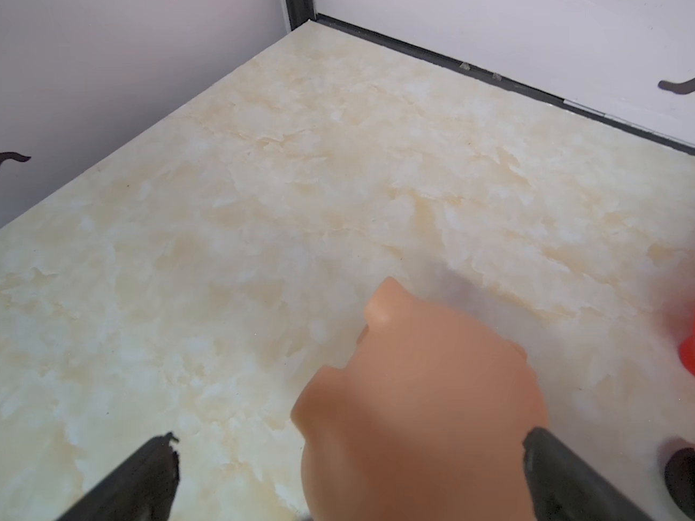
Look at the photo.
The z-distance from the camera to the spot at <61, 408> is 24.9 cm.
From the lens, the spot at <289, 314> is about 27.0 cm away.
Comparing how far the spot at <95, 353> and the spot at <664, 147> are from the camera, the nearer is the spot at <95, 353>.
Of the spot at <144, 165> and the spot at <516, 273>, the camera is farther from the spot at <144, 165>.
The distance separating the spot at <61, 408> and the spot at <289, 314> is roughly 16.3 cm.
The depth of the spot at <115, 293> is 29.3 cm.
